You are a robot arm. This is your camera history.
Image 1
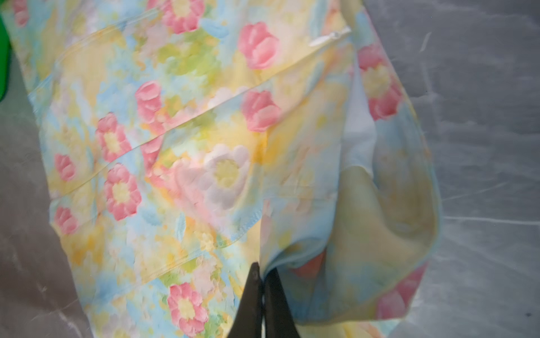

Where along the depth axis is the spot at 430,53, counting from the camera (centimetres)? Approx. 12.6 cm
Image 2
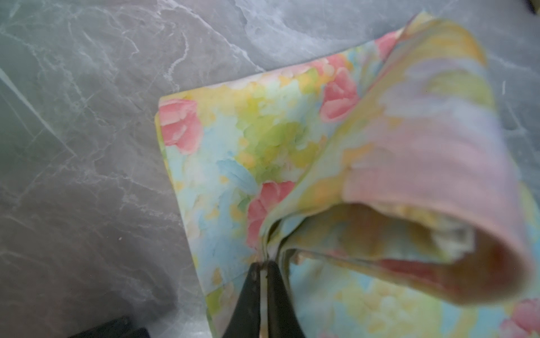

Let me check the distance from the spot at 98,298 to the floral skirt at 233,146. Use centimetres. Approx. 12.0 cm
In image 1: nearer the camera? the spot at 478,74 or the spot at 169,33 The spot at 478,74
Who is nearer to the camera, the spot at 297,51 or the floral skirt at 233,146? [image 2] The floral skirt at 233,146
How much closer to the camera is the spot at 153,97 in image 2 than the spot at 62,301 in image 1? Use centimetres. 9.5 cm
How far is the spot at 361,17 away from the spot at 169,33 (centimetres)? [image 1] Approx. 16.1 cm
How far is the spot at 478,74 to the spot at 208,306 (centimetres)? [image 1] Approx. 26.3 cm
